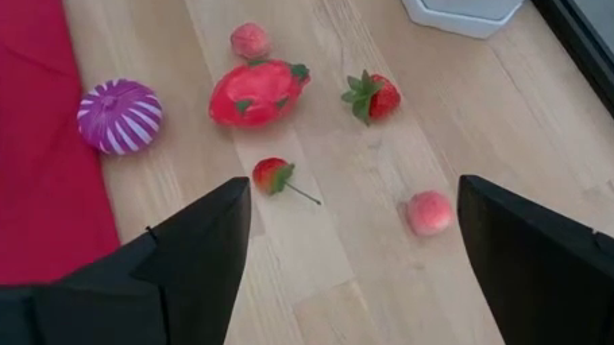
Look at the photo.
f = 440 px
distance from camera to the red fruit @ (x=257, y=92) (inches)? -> 12.0 in
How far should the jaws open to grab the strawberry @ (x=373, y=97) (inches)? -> 1.6 in
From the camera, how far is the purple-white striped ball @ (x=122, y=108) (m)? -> 0.294 m
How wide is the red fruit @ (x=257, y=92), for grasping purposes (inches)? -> 2.5 in
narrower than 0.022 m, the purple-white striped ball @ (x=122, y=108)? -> nope
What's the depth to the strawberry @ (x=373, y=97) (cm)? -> 32.7 cm
